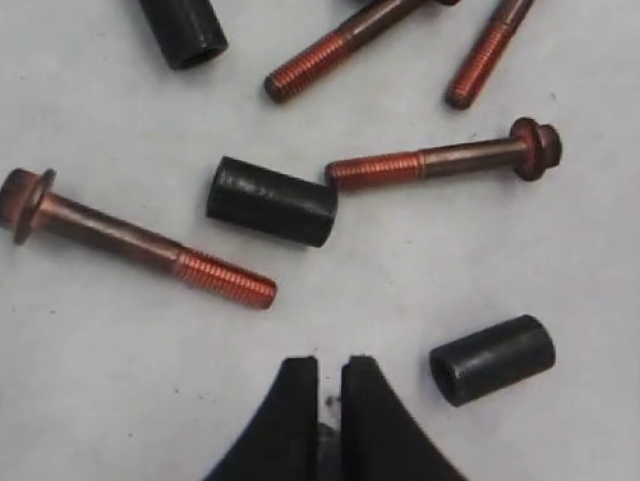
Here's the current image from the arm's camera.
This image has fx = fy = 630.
| range the sleeve located at [491, 360] to the bolt located at [134, 239] (cm) | 10.7 |
| true distance the point at [8, 215] to the point at [106, 284] (cm) | 3.0 |
| the sleeve located at [491, 360] distance to camera (cm) | 18.5 |
| which nearer the point at [562, 138] vs the point at [107, 152] | point at [107, 152] |
| the bolt located at [134, 239] depth value (cm) | 16.5 |
| distance from camera to the point at [8, 215] (cm) | 15.6 |
